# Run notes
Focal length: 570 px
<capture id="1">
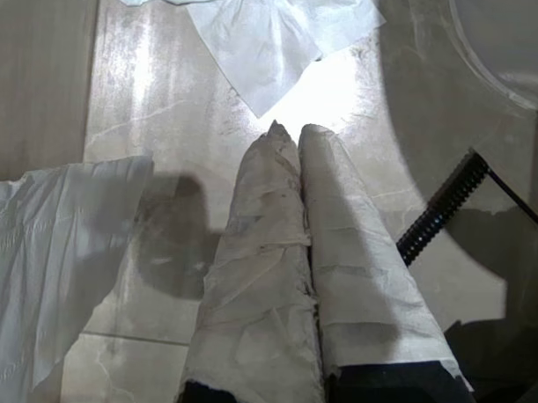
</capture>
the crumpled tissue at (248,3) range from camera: 0.58 m.
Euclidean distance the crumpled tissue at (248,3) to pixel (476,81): 0.26 m.
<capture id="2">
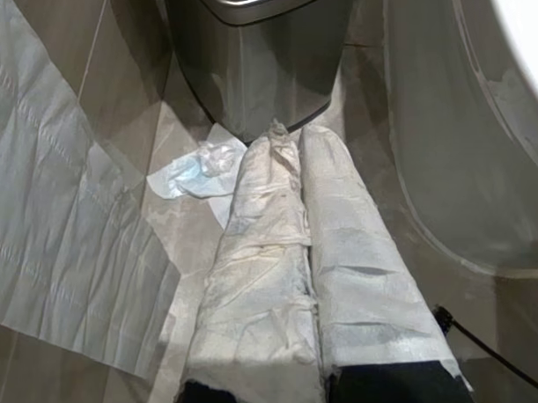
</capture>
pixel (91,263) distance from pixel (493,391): 0.58 m.
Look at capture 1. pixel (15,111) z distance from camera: 0.43 m.
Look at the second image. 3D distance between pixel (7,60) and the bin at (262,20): 0.40 m.
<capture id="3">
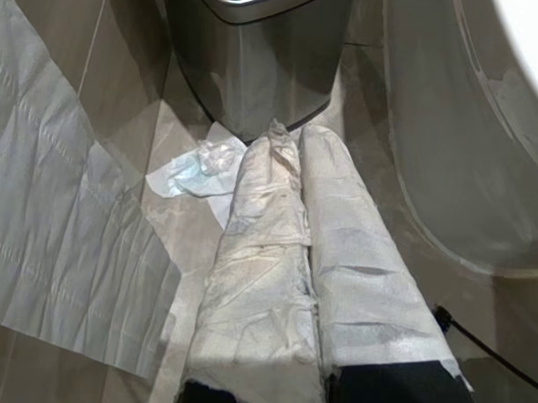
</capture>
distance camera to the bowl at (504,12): 0.38 m.
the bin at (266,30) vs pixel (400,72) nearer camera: The bin at (266,30).
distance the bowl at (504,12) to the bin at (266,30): 0.26 m.
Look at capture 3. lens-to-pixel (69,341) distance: 0.30 m.
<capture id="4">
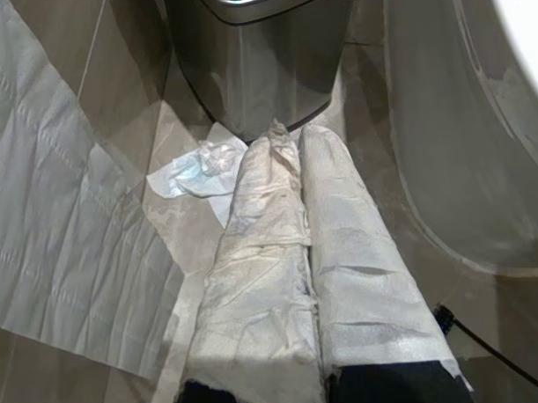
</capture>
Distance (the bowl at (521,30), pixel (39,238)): 0.32 m.
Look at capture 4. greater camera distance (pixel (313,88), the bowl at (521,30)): Pixel (313,88).
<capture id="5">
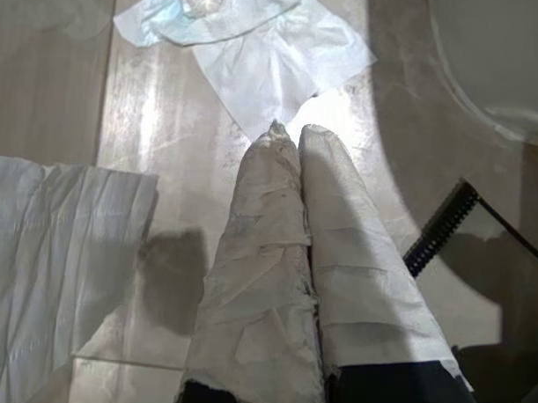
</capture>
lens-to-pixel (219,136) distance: 0.63 m.
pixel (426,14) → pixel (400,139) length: 0.15 m.
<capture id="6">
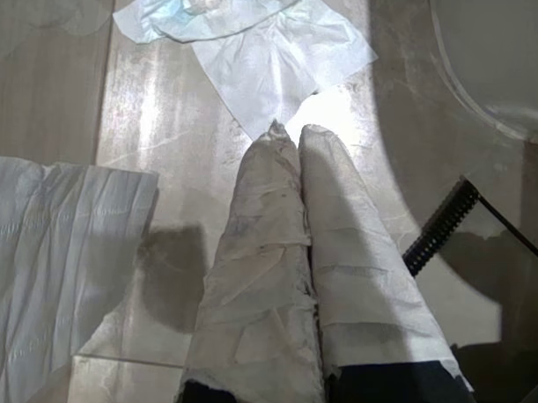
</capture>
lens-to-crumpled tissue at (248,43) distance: 0.62 m.
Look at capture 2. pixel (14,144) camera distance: 0.21 m.
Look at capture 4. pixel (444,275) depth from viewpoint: 0.77 m.
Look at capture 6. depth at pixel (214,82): 0.63 m.
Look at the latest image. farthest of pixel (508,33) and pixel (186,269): Pixel (186,269).
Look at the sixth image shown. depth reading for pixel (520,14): 0.48 m.
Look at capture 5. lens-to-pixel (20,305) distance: 0.22 m.
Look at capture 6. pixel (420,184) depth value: 0.65 m.
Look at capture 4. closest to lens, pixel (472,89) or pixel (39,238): Pixel (39,238).
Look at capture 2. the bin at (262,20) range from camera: 0.56 m.
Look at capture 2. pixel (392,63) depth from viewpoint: 0.84 m.
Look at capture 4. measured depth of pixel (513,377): 0.73 m.
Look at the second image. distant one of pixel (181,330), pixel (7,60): Pixel (181,330).
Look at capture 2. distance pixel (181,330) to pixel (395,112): 0.43 m.
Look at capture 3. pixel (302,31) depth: 0.61 m.
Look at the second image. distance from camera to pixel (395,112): 0.83 m.
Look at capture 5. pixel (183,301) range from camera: 0.62 m.
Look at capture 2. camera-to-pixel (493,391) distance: 0.72 m.
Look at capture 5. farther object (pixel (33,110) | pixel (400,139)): Pixel (400,139).
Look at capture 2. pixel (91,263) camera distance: 0.32 m.
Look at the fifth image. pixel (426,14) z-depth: 0.65 m.
